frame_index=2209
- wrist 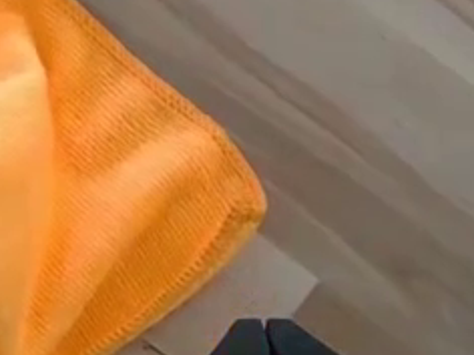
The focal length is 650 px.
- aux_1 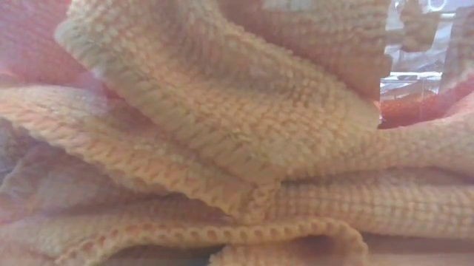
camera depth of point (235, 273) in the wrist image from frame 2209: 24 centimetres.
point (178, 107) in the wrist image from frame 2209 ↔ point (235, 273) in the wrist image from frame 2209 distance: 6 centimetres.
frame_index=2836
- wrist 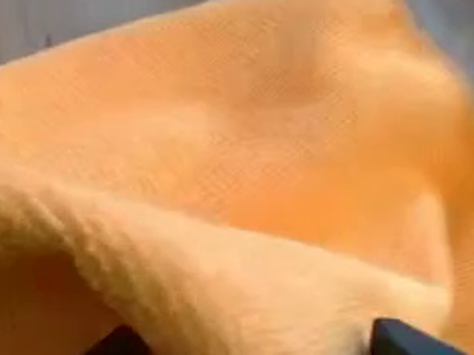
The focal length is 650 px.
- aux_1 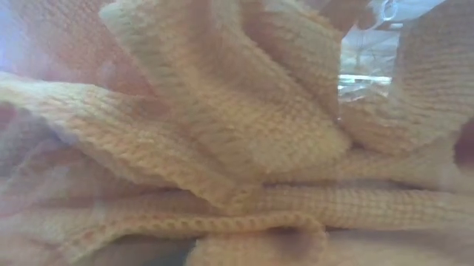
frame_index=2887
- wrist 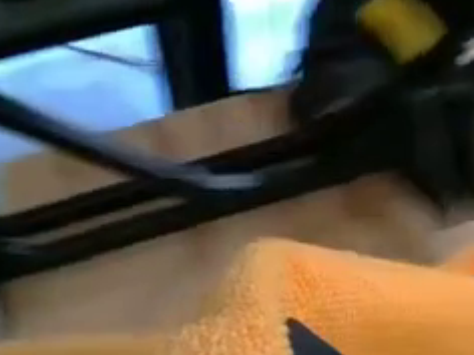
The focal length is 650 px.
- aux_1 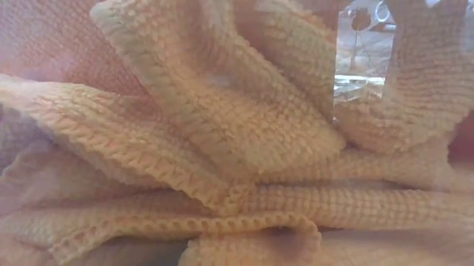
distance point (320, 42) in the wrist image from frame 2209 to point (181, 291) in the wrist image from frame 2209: 10 centimetres.
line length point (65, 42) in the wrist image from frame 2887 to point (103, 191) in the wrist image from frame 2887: 31 centimetres.
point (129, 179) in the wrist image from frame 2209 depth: 23 centimetres.
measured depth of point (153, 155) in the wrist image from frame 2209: 23 centimetres.
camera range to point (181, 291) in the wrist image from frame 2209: 23 centimetres.
